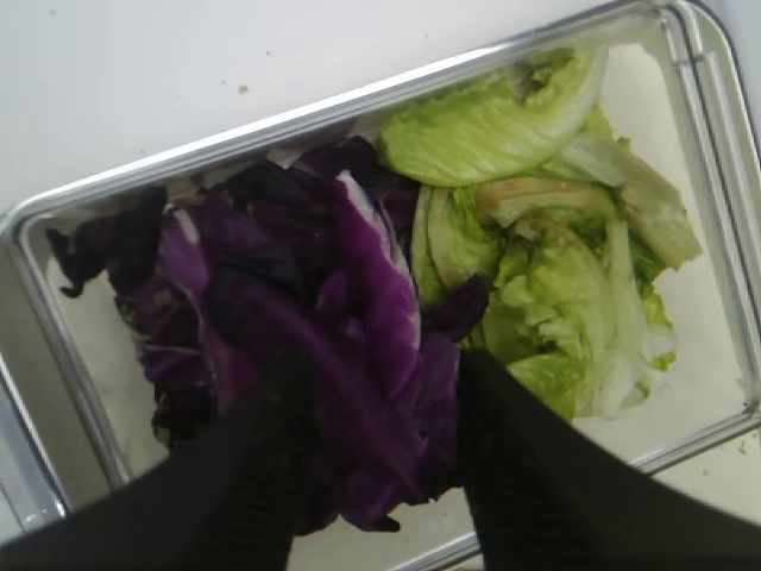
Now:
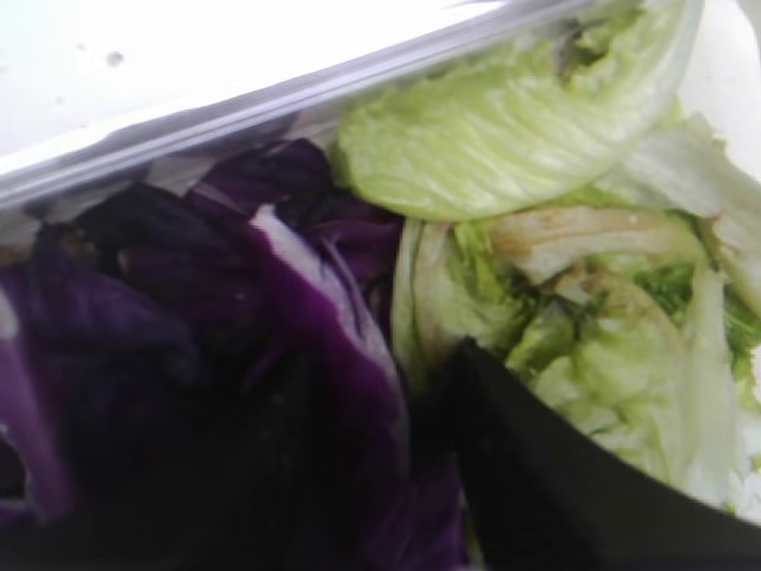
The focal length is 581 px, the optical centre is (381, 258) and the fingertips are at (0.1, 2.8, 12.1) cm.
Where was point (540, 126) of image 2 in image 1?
[505, 128]
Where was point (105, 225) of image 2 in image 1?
[242, 186]
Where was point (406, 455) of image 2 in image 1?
[418, 337]
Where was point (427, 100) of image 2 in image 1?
[435, 112]
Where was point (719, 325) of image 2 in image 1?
[626, 257]
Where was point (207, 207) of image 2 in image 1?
[300, 176]
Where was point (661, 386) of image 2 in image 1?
[584, 292]
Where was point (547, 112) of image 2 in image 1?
[509, 120]
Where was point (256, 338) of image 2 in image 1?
[328, 261]
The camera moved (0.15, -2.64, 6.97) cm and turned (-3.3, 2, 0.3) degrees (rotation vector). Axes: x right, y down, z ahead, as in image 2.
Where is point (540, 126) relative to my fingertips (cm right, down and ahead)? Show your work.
In image 1: (505, 128)
Lens distortion: small
Corrected for the turn = (505, 128) rotated by (3.3, -2, -0.3) degrees = (485, 93)
Shift in x = 485 - 540 = -55 px
Pixels from centre = 485 - 381 = 104 px
Depth = (focal length * move right - pixels from centre * move ahead) / shift = (581 * 0.15 - 104 * 6.97) / (-55) = (87.15 - 724.88) / (-55) = -637.73 / (-55) = 11.6 cm
Right of the camera = (x - centre x) * depth / focal length = (540 - 381) * 11.6 / 581 = 3.2 cm
Down from the camera = (y - centre y) * depth / focal length = (126 - 258) * 11.6 / 581 = -2.6 cm
Offset = (right, down, depth) - fingertips = (3.2, -2.6, 11.6) - (0.1, 2.8, 12.1) = (3.1, -5.4, -0.5) cm
Between the fingers? no
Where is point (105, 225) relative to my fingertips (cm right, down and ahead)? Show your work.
In image 1: (242, 186)
Lens distortion: small
Corrected for the turn = (242, 186) rotated by (3.3, -2, -0.3) degrees = (219, 152)
Shift in x = 219 - 105 = 114 px
Pixels from centre = 219 - 381 = -162 px
Depth = (focal length * move right - pixels from centre * move ahead) / shift = (581 * 0.15 - (-162) * 6.97) / 114 = (87.15 - (-1129.14)) / 114 = 1216.29 / 114 = 10.7 cm
Right of the camera = (x - centre x) * depth / focal length = (105 - 381) * 10.7 / 581 = -5.1 cm
Down from the camera = (y - centre y) * depth / focal length = (225 - 258) * 10.7 / 581 = -0.6 cm
Offset = (right, down, depth) - fingertips = (-5.1, -0.6, 10.7) - (0.1, 2.8, 12.1) = (-5.2, -3.4, -1.4) cm
Between the fingers? no
